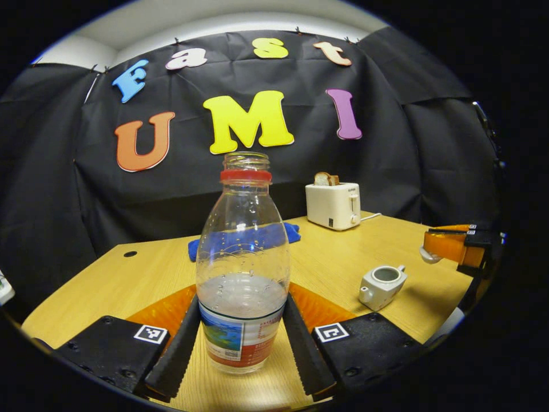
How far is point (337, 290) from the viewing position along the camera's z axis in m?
0.266

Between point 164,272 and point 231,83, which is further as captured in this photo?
point 231,83

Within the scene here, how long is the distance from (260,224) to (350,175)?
0.730 metres

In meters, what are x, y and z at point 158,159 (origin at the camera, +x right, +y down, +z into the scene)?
(-0.434, -0.205, 0.564)

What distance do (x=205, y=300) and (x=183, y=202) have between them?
59.2 cm

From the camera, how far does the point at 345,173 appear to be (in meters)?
0.726

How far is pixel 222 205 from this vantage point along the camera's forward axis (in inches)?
4.10

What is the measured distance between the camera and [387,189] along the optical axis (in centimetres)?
72.3

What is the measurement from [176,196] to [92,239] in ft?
1.578

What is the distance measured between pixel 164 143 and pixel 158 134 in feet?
0.195

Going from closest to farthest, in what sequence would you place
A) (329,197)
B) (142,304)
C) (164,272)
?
(142,304)
(164,272)
(329,197)

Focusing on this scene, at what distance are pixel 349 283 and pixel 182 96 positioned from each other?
915mm

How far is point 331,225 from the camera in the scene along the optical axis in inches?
21.92

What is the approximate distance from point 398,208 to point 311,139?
0.550 meters

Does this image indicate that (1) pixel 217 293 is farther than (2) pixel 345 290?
No

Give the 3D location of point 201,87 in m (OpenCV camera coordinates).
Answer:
(-0.289, -0.589, 0.578)

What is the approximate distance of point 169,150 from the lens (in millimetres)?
572

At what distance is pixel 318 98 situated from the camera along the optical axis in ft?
2.140

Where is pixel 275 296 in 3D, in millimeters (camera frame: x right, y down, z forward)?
(3, 64, 101)

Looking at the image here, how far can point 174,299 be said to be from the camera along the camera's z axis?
9.8 centimetres

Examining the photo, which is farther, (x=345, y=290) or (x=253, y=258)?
(x=345, y=290)

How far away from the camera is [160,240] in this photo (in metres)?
0.598

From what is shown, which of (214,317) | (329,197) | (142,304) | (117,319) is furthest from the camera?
(329,197)
